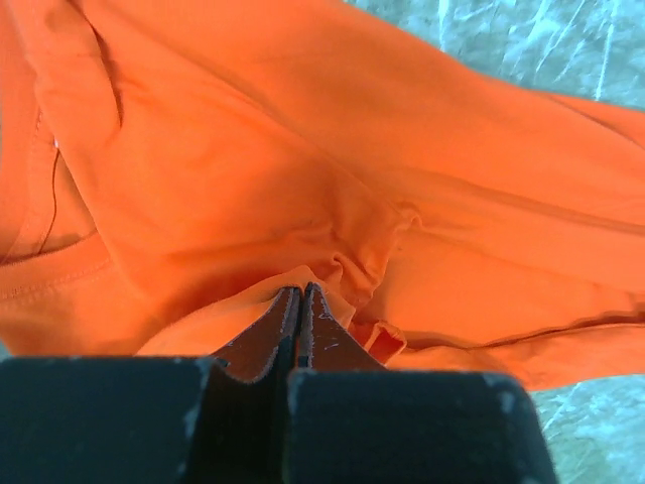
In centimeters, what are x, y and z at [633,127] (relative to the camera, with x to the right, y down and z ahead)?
(20.6, -7.7, 25.7)

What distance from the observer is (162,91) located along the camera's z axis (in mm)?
187

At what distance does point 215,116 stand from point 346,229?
98 millimetres

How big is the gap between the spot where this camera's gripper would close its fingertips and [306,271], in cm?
7.5

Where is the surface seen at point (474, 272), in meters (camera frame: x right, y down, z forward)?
(0.108, 0.020, 0.278)

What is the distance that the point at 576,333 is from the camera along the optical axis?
0.314 metres

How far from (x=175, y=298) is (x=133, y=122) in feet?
0.313

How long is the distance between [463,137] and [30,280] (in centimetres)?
25.0

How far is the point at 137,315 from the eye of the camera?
8.84 inches

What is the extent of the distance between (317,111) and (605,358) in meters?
0.309

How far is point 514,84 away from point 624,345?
241 mm

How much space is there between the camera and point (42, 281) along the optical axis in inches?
8.10

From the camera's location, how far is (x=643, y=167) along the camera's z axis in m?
0.259

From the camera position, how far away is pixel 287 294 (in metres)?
0.128

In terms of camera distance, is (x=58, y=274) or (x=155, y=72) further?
(x=58, y=274)

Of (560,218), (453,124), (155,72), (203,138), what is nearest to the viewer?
(155,72)

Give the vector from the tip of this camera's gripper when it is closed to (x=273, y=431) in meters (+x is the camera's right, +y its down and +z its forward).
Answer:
(-0.001, 0.009, -0.092)

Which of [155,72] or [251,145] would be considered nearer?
[155,72]

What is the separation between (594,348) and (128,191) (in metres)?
0.357

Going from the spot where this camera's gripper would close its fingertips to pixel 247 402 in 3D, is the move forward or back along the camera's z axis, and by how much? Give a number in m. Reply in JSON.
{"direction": "back", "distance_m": 0.103}

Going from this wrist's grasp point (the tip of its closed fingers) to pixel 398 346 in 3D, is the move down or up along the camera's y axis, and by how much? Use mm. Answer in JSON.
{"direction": "down", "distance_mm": 54}

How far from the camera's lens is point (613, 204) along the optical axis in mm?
275

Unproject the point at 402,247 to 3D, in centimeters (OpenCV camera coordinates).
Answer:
(5.3, 0.2, 25.8)

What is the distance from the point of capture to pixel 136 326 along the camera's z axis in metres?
0.227

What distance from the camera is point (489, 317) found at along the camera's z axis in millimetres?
295

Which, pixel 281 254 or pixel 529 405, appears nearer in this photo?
pixel 529 405

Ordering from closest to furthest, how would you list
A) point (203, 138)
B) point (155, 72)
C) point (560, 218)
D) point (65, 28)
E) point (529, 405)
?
1. point (529, 405)
2. point (65, 28)
3. point (155, 72)
4. point (203, 138)
5. point (560, 218)
